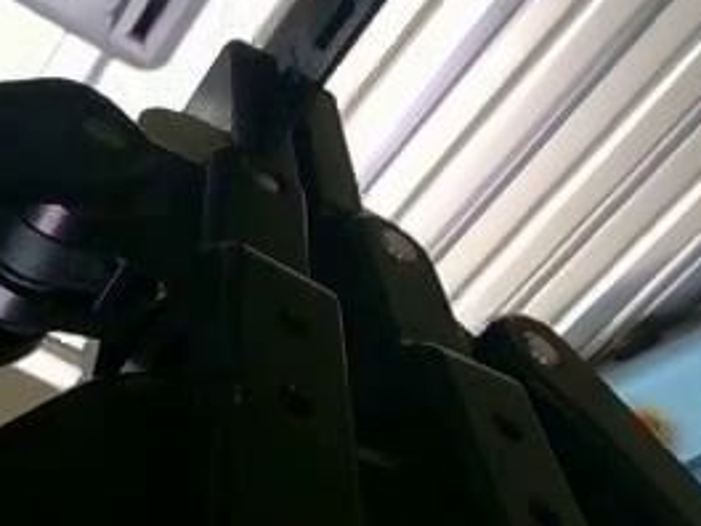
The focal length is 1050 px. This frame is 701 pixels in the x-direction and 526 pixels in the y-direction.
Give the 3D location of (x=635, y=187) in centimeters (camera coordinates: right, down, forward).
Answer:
(10.0, -2.8, 38.4)

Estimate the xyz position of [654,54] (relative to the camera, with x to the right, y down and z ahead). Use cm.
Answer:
(10.0, -7.0, 35.5)

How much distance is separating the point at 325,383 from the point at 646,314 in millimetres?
347

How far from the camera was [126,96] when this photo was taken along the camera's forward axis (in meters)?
0.34

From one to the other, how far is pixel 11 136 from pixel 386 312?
0.137 feet

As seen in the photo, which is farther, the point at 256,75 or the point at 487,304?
the point at 487,304

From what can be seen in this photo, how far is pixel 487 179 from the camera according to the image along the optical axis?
376 mm

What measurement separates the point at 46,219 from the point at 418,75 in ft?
0.87

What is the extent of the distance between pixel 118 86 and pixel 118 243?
0.25m

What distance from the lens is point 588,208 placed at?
1.269ft

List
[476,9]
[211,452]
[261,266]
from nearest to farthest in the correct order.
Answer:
1. [211,452]
2. [261,266]
3. [476,9]

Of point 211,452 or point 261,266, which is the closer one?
point 211,452

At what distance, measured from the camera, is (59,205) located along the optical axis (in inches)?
3.88

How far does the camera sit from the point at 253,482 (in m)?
0.07

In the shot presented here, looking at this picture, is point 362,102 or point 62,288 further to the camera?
point 362,102

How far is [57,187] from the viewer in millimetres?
97

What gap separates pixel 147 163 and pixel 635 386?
31.3cm

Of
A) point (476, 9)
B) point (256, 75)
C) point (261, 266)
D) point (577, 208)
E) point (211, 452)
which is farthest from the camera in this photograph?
point (577, 208)

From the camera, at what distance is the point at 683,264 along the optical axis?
15.90 inches

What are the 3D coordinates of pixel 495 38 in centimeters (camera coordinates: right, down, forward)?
(4.7, -7.4, 34.6)

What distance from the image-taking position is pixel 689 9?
348 millimetres

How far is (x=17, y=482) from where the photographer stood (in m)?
0.07

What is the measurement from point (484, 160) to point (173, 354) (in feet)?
0.94
